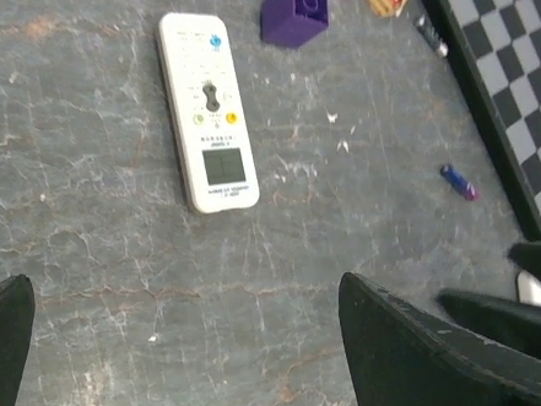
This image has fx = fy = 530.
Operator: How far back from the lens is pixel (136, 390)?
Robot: 30.1 cm.
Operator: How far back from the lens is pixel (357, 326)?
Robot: 13.6 cm.
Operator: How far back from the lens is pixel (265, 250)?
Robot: 37.5 cm.
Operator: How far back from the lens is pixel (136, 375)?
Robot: 30.2 cm.
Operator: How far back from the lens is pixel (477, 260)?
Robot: 51.3 cm.
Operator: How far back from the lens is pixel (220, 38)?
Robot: 35.5 cm.
